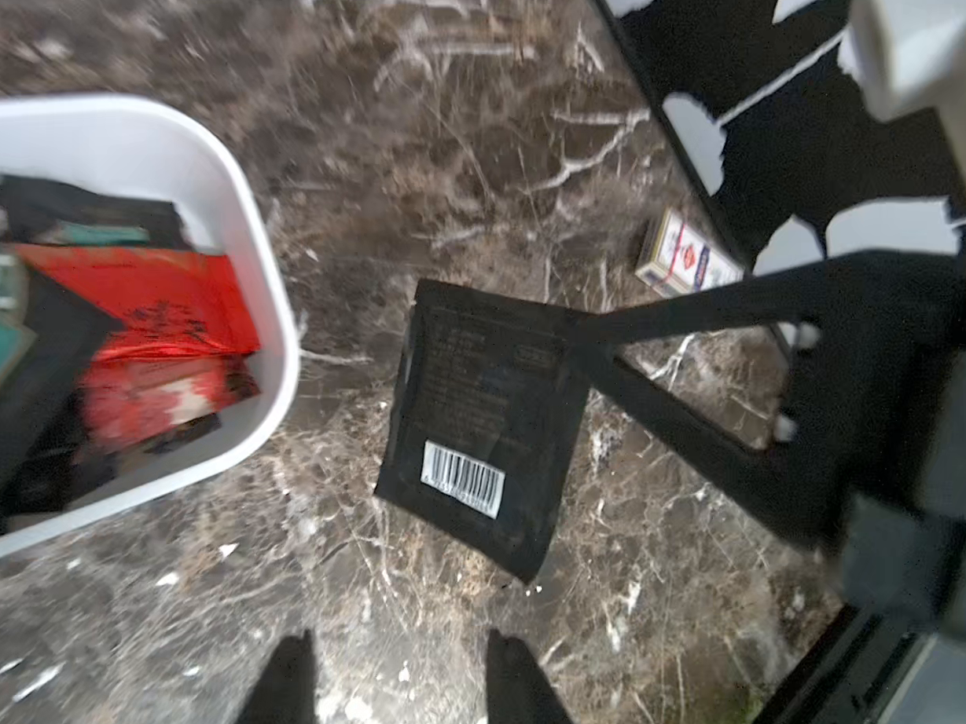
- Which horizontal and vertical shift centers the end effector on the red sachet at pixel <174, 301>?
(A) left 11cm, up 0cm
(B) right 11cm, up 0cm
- A
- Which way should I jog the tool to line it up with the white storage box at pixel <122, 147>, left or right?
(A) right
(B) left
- B
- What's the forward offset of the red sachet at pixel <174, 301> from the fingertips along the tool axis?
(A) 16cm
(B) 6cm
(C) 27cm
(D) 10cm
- A
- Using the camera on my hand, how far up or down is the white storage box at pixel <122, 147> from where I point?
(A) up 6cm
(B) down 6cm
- A
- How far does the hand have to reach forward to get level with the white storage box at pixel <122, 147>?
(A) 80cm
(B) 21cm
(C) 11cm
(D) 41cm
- B
